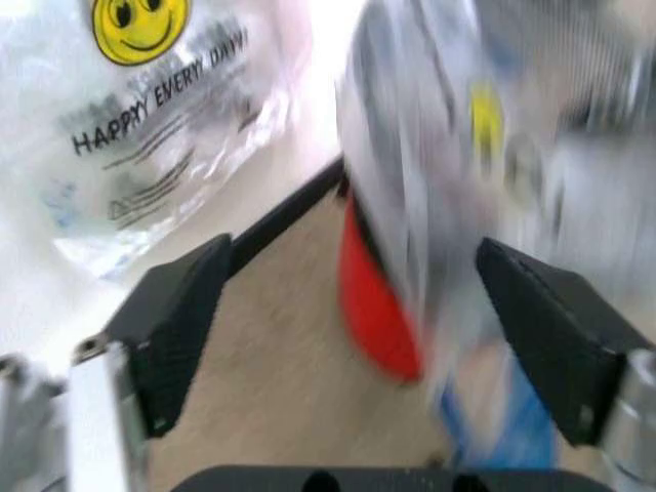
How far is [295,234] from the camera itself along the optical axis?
25.54 inches

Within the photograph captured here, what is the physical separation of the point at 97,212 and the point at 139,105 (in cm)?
9.5

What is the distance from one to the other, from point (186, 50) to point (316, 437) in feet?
1.321

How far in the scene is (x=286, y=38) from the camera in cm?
46.2

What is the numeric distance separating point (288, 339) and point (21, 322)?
0.344 metres

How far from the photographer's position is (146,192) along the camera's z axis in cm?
36.3

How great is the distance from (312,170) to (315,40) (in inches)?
7.15

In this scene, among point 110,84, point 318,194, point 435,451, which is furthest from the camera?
point 318,194

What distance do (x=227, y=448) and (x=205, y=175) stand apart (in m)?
0.284

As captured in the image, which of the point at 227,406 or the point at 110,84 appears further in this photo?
the point at 227,406

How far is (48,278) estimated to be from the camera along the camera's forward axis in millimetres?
402

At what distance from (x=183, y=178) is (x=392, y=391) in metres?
0.358

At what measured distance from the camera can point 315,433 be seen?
47.0 cm

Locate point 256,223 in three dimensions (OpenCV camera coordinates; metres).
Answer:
(-0.127, -0.031, 0.601)

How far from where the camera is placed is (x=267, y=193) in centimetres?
58.4

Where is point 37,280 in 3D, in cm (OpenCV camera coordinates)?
(-34.7, 3.0, 39.5)

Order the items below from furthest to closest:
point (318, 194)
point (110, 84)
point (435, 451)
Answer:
1. point (318, 194)
2. point (435, 451)
3. point (110, 84)

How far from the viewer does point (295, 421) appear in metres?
0.479

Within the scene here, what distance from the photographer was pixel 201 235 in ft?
1.690

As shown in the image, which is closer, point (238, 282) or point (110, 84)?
point (110, 84)

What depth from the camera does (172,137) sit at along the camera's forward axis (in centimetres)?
36.9

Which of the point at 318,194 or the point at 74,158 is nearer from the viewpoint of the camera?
the point at 74,158

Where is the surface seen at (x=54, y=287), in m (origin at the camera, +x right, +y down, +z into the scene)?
(-0.339, 0.038, 0.411)
